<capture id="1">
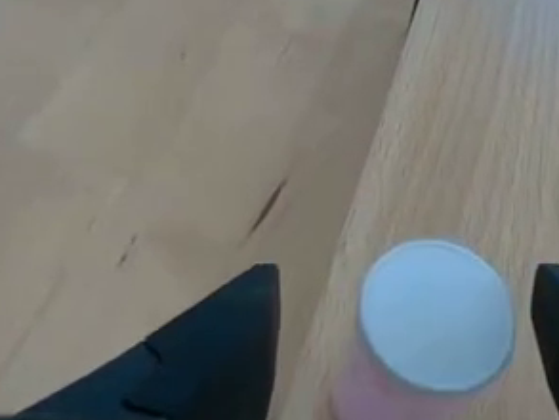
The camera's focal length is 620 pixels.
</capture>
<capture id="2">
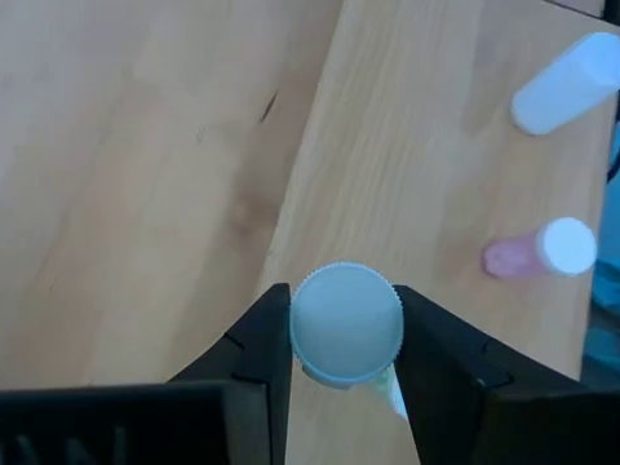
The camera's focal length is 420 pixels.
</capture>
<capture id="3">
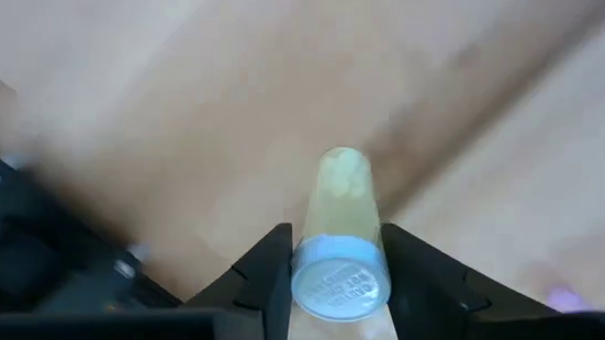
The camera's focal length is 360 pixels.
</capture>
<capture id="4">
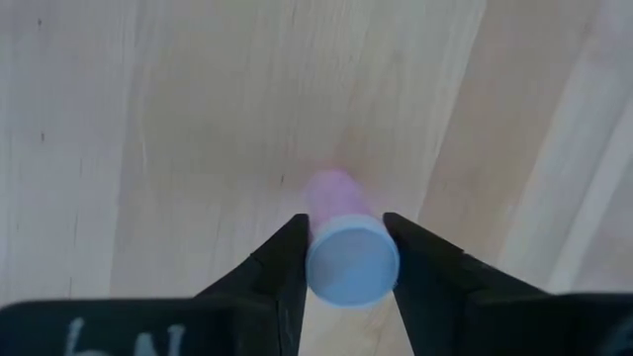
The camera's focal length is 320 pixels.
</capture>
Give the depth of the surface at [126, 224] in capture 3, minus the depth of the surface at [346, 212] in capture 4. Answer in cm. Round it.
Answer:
19cm
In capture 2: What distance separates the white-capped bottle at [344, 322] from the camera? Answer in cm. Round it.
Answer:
9cm
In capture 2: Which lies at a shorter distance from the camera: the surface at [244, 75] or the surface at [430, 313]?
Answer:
the surface at [430, 313]
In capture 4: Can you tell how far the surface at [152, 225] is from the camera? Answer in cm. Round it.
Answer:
15cm
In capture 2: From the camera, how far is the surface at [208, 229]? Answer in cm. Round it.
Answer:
28cm
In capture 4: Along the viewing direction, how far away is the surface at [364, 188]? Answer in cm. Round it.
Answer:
15cm
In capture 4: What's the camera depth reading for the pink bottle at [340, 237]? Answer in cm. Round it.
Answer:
8cm
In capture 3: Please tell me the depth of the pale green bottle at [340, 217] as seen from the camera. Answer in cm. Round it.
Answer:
10cm
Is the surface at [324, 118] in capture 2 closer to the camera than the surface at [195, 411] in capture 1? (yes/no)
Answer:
no
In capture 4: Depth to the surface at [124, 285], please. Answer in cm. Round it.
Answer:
16cm
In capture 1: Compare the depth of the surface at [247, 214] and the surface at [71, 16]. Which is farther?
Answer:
the surface at [71, 16]
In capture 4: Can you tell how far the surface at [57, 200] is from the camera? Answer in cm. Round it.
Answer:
14cm
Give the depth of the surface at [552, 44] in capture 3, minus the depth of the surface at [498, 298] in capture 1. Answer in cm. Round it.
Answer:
14cm
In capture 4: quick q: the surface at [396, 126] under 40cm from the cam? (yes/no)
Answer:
yes
